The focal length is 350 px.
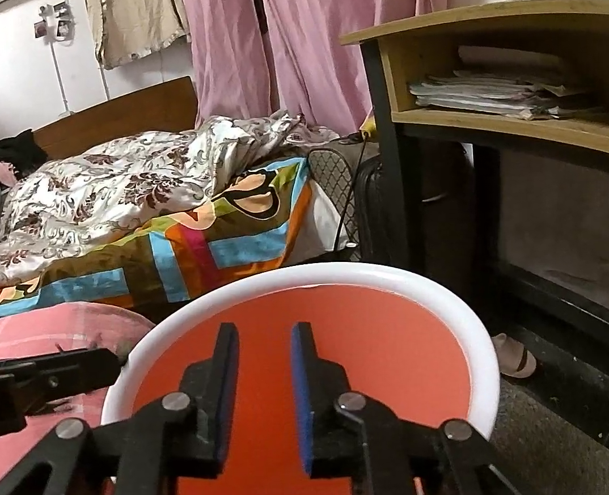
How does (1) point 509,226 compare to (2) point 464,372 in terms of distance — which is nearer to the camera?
(2) point 464,372

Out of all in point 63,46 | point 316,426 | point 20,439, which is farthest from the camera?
point 63,46

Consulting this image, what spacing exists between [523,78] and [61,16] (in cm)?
300.5

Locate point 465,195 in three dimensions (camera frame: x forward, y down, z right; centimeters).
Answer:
(74.9, -12.0, 38.1)

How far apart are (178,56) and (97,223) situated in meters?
2.164

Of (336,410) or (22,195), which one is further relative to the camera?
(22,195)

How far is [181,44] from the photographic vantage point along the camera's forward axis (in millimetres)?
2310

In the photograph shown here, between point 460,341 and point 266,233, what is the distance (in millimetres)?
552

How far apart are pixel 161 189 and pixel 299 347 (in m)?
0.869

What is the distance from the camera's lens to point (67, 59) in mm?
1923

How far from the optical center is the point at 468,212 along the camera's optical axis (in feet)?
2.520

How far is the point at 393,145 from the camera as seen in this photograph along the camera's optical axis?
54.8 cm

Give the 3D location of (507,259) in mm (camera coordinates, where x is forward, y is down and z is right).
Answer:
(811, 31, 540)

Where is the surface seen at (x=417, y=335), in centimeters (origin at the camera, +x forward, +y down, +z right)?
(28.3, 7.5, 9.8)

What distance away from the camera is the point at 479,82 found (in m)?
0.409

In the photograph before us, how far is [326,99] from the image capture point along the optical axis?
1.200m

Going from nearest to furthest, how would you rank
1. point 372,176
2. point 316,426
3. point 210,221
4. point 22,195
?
point 316,426 < point 372,176 < point 210,221 < point 22,195

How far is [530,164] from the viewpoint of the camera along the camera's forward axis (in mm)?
656

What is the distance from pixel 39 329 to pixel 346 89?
3.142 ft

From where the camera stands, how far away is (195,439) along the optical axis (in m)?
0.069

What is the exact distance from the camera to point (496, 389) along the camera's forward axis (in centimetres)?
17.1

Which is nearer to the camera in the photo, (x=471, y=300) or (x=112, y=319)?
(x=112, y=319)

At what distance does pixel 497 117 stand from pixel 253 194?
0.543m
